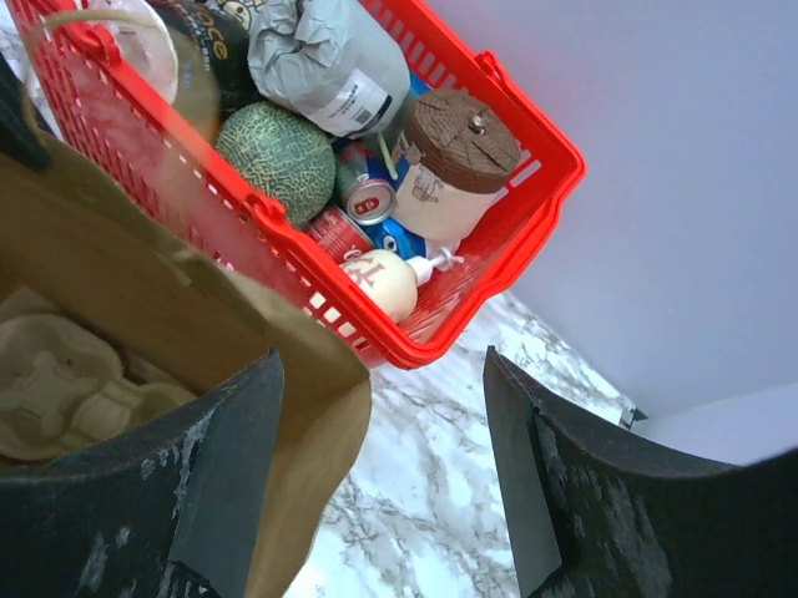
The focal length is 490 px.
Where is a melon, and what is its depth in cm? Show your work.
Pixel: (274, 156)
Opposite edges: (237, 110), (329, 199)
Apparent size = √((329 - 237)² + (199 - 110)²) = 128 px
Physical size ≈ 11.5 cm
Distance from the camera = focal length · physical size / apparent size = 490 · 11.5 / 128 = 44.0 cm
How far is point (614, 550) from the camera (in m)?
0.062
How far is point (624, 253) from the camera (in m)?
0.583
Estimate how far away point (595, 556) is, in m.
0.067
